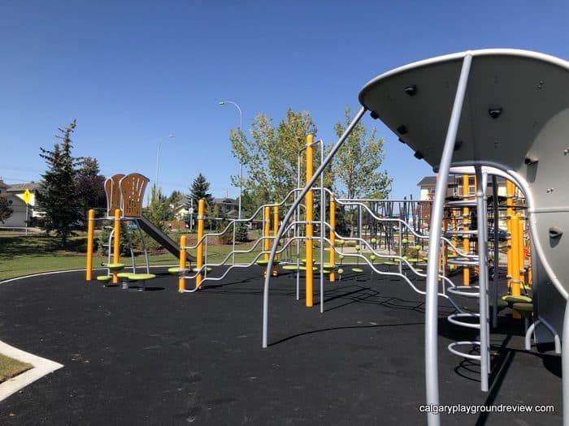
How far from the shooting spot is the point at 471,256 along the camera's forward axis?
4469 mm

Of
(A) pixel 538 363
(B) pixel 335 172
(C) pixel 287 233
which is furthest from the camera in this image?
(B) pixel 335 172

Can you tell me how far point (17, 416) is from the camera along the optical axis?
116 inches

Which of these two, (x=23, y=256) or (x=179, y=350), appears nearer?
(x=179, y=350)

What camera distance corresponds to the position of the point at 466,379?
3.81m

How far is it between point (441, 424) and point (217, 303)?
5.43 meters

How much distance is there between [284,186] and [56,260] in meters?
13.0

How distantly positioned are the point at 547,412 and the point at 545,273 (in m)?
1.32

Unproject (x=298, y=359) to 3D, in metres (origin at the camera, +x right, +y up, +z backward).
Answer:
(0.16, -1.61, -4.38)

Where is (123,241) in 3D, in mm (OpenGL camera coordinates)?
(-8050, -1419, -19859)

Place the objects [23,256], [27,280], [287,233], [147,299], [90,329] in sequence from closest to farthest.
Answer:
[90,329], [147,299], [27,280], [287,233], [23,256]

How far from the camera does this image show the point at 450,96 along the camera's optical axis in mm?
3008

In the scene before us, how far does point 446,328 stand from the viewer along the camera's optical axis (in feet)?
19.3

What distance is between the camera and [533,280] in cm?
414

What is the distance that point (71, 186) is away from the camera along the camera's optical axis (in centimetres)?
2202

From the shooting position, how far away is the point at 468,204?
4.34m

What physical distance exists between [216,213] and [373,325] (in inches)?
981

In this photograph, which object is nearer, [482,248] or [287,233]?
[482,248]

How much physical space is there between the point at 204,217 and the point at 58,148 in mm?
17004

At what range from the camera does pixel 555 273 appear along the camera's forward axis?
326 centimetres

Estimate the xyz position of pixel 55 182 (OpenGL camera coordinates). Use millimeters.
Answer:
(-12413, 1676, -21594)

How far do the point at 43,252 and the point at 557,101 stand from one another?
22.5 meters

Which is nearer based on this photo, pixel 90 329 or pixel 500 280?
pixel 90 329
